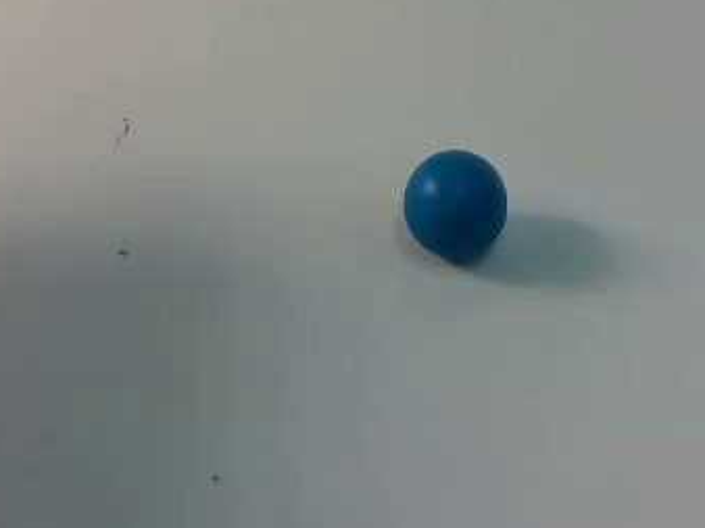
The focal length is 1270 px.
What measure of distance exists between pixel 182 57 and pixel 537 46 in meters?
0.17

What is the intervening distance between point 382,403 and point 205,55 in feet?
0.75

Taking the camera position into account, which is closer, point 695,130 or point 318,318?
point 318,318

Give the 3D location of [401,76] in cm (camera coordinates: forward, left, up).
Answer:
(62.0, -2.4, 9.1)

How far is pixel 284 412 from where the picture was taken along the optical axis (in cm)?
48.0

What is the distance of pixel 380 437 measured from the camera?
18.60 inches

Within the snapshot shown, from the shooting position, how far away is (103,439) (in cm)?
47.1

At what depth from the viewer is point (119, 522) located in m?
0.45

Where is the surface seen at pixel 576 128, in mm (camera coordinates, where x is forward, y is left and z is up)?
(594, -104, 63)

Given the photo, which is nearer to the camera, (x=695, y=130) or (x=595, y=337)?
(x=595, y=337)

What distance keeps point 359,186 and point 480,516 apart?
176mm

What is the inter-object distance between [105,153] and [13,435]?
6.17 inches

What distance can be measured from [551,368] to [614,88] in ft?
0.59

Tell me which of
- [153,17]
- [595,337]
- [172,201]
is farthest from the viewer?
[153,17]

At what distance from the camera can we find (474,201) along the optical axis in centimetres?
50.4

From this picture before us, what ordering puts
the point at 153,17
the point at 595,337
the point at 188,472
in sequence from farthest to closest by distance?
the point at 153,17 → the point at 595,337 → the point at 188,472

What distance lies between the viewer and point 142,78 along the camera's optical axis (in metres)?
0.62

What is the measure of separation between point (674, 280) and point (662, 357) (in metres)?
0.04

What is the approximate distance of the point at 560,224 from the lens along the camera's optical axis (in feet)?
1.81

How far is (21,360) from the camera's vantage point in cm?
49.6

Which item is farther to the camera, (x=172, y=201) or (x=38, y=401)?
(x=172, y=201)

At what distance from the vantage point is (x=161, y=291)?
20.56 inches

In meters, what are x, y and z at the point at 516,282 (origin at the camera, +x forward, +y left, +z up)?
(0.527, -0.068, -0.008)
